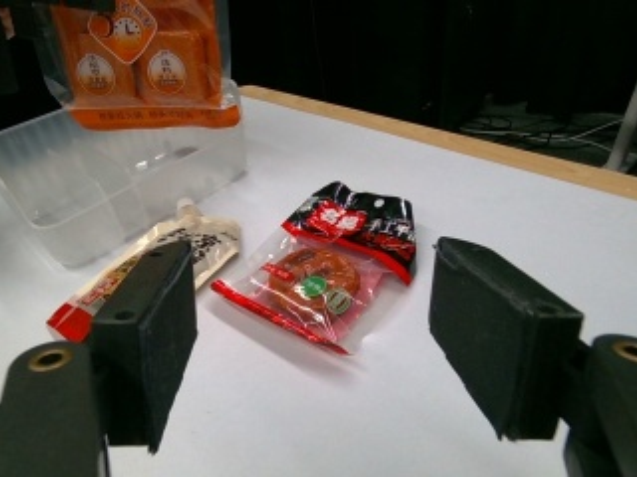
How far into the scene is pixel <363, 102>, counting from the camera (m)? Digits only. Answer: 1.789
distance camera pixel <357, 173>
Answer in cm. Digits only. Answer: 44.4
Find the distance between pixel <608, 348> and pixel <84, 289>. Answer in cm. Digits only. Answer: 34.9
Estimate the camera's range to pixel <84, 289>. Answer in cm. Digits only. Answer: 33.0
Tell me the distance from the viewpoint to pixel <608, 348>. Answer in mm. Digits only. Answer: 69
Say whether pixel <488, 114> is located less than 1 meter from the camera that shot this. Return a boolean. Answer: False
